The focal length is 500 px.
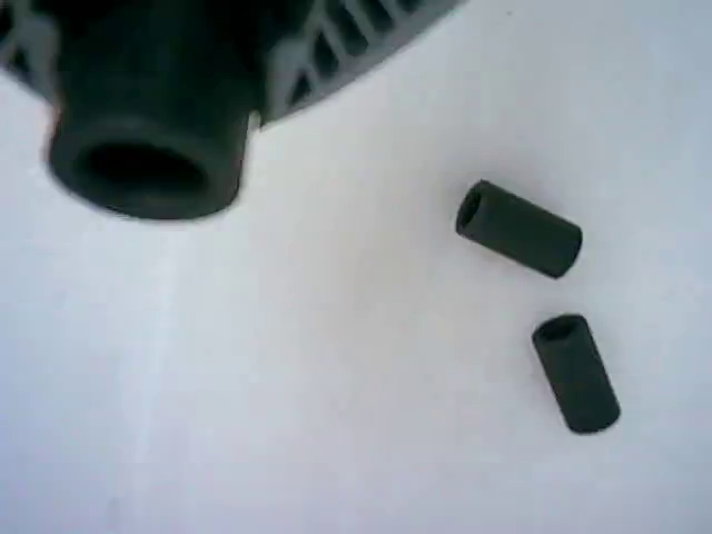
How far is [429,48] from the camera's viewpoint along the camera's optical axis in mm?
383

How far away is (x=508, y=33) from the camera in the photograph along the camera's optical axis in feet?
1.244

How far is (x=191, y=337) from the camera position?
33.6 cm

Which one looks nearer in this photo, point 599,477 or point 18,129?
point 599,477

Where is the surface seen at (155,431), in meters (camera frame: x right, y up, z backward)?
(-0.120, -0.106, -0.314)

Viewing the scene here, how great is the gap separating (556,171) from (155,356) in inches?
11.94

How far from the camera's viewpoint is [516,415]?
30.4 centimetres

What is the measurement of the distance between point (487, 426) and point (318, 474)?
0.104 metres

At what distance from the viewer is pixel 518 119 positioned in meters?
0.369

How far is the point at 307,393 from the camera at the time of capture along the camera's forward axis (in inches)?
12.46

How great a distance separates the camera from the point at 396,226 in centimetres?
35.7

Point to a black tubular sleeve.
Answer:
(150,150)

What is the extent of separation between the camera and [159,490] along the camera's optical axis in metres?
0.300

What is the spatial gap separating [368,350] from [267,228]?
0.375 feet

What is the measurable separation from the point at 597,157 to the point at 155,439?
0.350 meters

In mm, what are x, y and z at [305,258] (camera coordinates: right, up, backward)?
(-31, 0, -352)

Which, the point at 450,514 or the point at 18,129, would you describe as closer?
the point at 450,514
